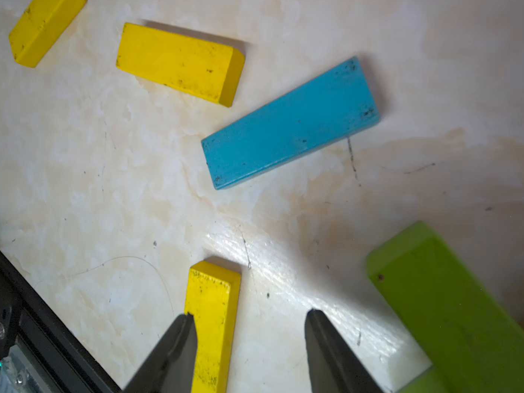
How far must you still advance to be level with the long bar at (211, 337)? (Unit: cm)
Approx. 3.2 cm.

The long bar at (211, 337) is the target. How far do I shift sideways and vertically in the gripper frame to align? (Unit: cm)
The gripper should go 2.3 cm left and 5.4 cm down.

